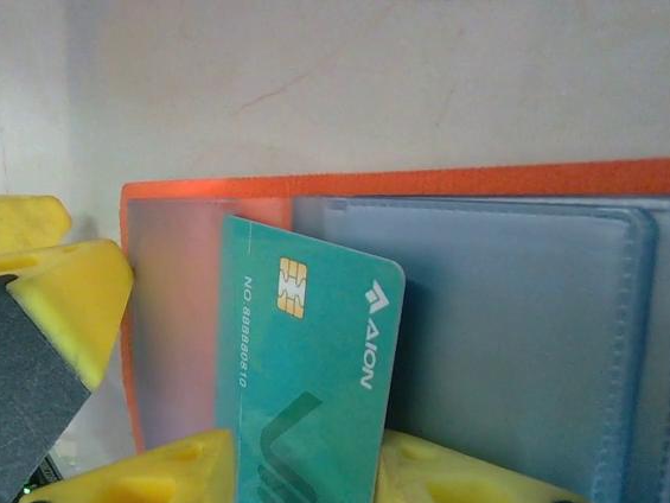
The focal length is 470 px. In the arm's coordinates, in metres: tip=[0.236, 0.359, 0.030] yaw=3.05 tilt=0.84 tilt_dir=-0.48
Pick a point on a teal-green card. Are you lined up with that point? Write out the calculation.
Teal-green card: pixel (311, 393)
Spot straight below the gripper: (304, 450)
Error right in the picture ~ 0.001 m
Error up in the picture ~ 0.012 m
Picture right, in the arm's axes = (cos(yaw), sin(yaw)) = (cos(3.05), sin(3.05)) = (-0.996, 0.091)
Picture up, in the arm's axes = (-sin(yaw), cos(yaw)) = (-0.091, -0.996)
Move = error right * picture right + error up * picture up = 0.001 * (-0.996, 0.091) + 0.012 * (-0.091, -0.996) = (-0.002, -0.012) m
New position = tip + move = (0.236, 0.359) + (-0.002, -0.012) = (0.234, 0.347) m
Distance to move = sqrt((-0.002)**2 + (-0.012)**2) = 0.012 m
Lined up (within 0.02 m)? 0.012 < 0.02, so yes
